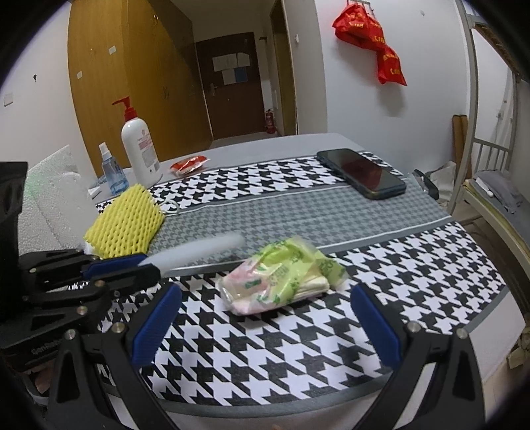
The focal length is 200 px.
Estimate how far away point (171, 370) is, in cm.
10.7
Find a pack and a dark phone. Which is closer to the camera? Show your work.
Pack: pixel (282, 279), depth ≈ 13.2 cm
Dark phone: pixel (361, 172), depth ≈ 27.5 cm
Comparison: 13.2 < 27.5
Closer to the camera: pack
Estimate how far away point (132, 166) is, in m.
0.33
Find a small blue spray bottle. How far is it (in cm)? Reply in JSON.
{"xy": [113, 172], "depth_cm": 36.0}
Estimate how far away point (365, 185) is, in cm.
24.5
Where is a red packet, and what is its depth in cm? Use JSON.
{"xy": [189, 164], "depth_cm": 36.4}
